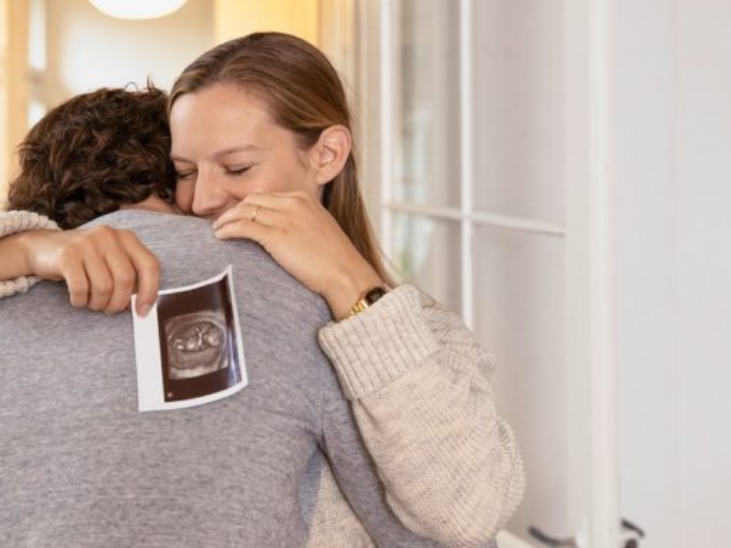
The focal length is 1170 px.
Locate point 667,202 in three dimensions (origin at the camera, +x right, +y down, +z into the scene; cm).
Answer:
(69, -16, 271)

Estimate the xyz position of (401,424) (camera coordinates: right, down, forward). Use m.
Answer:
(0.03, 0.13, 0.99)

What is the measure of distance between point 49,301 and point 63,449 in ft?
0.47

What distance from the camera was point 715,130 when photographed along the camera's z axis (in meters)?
2.83

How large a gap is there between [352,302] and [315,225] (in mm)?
88

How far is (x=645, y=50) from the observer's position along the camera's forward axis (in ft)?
8.78

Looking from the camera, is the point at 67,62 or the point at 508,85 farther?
the point at 67,62

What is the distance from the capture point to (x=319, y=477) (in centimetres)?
111

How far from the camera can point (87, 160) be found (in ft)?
3.96

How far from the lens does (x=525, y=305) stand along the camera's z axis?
1.90m

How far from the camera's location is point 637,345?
2707 mm

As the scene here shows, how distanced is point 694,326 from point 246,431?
2.06 metres

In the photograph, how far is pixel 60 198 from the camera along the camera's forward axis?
120 cm

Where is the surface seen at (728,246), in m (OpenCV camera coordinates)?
(0.87, -0.07, 2.87)

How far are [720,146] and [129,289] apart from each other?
2199mm

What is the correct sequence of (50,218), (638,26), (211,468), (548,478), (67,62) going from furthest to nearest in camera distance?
(67,62) → (638,26) → (548,478) → (50,218) → (211,468)

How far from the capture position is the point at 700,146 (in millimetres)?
2799

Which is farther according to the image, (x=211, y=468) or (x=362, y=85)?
(x=362, y=85)

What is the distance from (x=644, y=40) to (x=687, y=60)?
13 cm

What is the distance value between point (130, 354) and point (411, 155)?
5.16 ft

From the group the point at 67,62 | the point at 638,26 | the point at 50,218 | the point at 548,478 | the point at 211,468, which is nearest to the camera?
the point at 211,468

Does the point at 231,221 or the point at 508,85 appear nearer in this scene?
the point at 231,221

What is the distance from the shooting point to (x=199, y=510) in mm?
889
